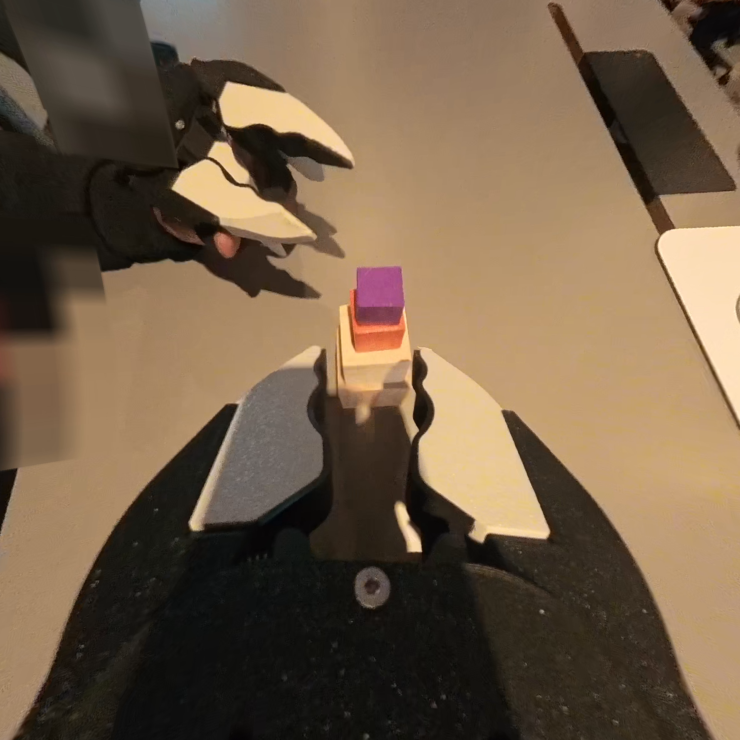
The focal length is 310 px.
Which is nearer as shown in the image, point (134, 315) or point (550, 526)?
point (550, 526)

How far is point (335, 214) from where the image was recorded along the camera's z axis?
1.046 feet

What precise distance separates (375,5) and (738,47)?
397.1 cm

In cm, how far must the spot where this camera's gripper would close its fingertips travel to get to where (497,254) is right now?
23.2

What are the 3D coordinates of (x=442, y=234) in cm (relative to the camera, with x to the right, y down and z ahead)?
(7.3, -13.7, 31.4)

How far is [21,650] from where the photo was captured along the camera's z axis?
19.6cm

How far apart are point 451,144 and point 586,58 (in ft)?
0.849

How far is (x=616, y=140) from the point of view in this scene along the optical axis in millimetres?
371

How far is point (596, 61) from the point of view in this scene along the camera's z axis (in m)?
0.412

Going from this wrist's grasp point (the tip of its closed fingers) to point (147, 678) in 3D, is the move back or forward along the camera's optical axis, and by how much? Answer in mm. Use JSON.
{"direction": "back", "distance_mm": 103}

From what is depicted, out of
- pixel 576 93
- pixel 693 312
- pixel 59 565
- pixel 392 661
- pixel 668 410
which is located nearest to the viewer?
pixel 392 661

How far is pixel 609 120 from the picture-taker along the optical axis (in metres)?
0.384

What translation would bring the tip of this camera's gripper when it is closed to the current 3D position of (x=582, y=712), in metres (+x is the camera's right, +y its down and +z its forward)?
(0.026, 0.052, -0.105)

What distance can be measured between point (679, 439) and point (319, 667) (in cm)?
33.1

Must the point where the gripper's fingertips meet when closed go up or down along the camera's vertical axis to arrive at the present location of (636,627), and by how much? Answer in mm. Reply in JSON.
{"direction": "down", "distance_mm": 50}

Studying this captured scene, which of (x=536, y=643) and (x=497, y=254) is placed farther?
(x=497, y=254)

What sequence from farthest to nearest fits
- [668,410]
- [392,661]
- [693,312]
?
[693,312], [668,410], [392,661]

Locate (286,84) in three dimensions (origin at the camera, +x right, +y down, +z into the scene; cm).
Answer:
(-10.3, -35.2, 38.3)

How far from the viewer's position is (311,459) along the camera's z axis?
0.074 metres

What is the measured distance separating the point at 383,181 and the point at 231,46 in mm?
301

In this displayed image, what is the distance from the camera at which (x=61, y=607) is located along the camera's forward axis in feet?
0.668

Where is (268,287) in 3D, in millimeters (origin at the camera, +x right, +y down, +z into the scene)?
(-94, -77, 289)

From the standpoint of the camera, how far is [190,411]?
0.816ft

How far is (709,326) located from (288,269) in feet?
1.278

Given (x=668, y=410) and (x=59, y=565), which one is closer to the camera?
(x=59, y=565)

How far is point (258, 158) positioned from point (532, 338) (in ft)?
0.854

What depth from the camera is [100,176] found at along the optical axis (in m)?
0.247
